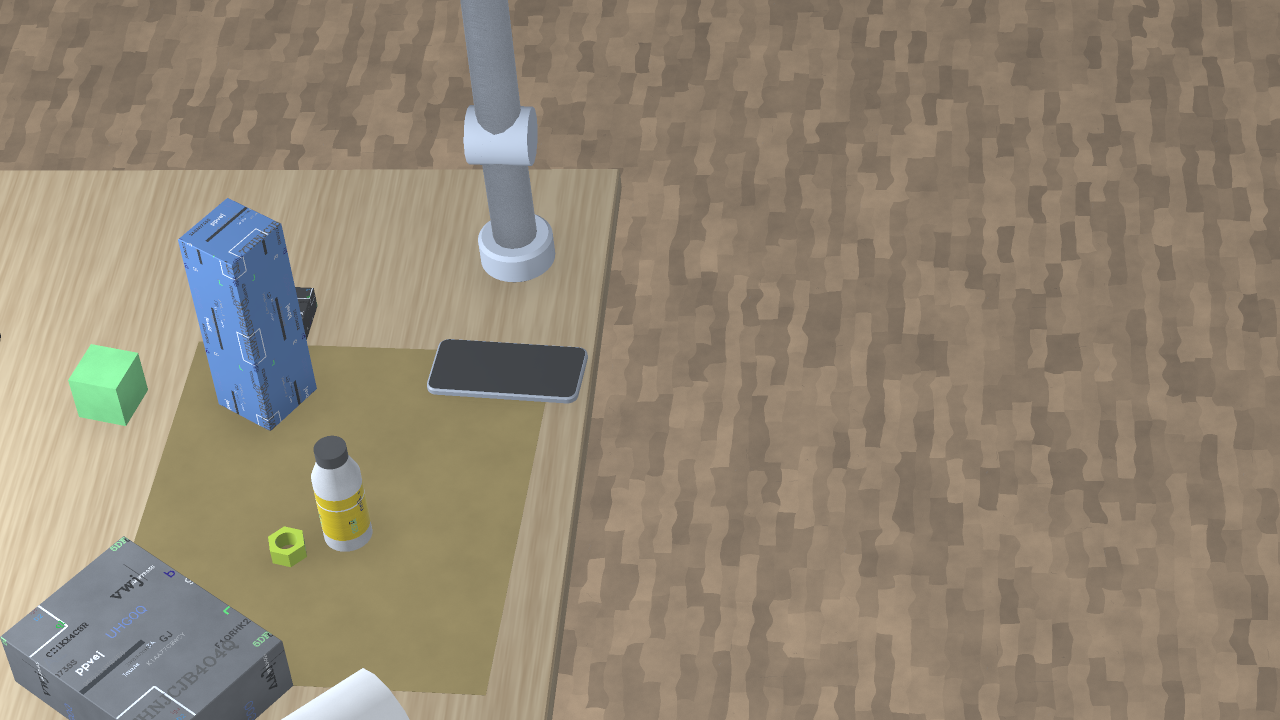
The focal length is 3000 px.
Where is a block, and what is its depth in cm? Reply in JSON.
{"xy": [108, 385], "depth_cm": 289.2}
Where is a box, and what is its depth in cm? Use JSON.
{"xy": [248, 313], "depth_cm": 279.8}
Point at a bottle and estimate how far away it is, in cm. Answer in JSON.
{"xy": [340, 496], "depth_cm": 273.2}
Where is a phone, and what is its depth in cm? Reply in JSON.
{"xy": [507, 371], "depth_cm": 292.5}
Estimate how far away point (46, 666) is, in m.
2.629
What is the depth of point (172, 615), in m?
2.660
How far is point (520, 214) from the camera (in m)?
2.982
